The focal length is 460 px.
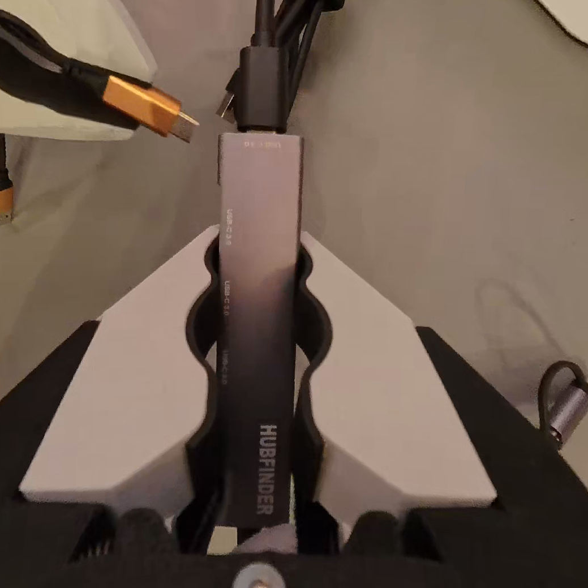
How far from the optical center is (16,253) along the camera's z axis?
28.1cm

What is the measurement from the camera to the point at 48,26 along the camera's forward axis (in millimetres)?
104

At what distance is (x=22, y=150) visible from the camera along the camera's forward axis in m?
0.281

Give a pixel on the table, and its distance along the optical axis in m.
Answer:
(539,207), 0.204 m

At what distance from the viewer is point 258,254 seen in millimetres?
115

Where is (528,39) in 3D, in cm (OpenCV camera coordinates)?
(10.2, -11.3, 20.6)

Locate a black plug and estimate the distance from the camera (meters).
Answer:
(262, 89), 0.112 meters

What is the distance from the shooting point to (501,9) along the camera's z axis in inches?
8.22

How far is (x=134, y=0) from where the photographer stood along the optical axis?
0.856 ft

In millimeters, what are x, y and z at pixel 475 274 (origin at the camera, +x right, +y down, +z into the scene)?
(79, -10, 210)

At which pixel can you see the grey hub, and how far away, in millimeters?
(259, 266), 116 millimeters

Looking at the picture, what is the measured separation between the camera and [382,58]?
22.2 cm

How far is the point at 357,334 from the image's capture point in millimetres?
94
